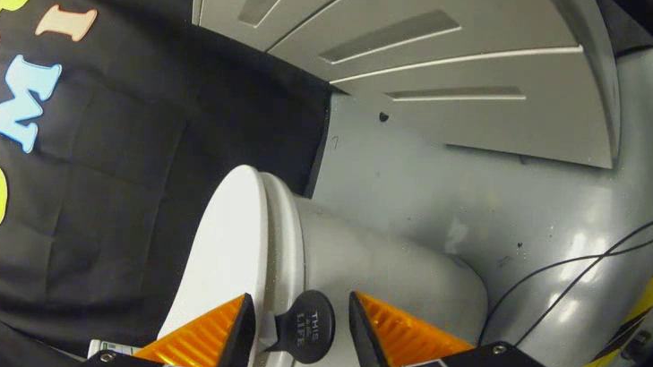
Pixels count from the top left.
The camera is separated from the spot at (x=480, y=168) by 62.1 centimeters.
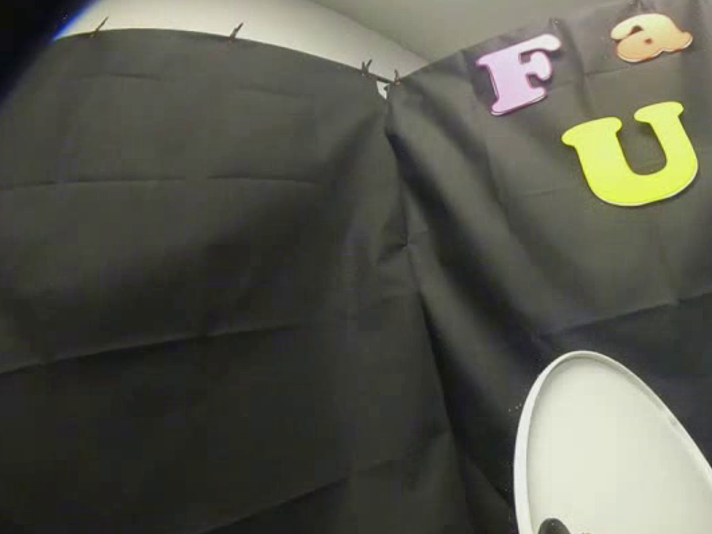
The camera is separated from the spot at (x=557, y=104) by 99.8 centimeters.
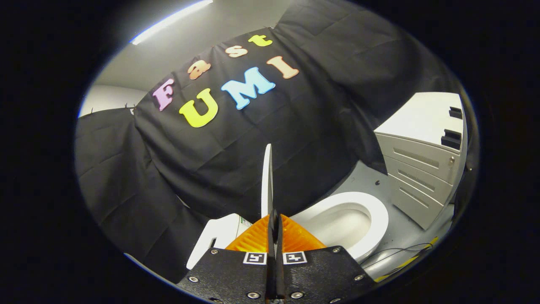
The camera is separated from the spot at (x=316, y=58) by 81.2 centimeters.
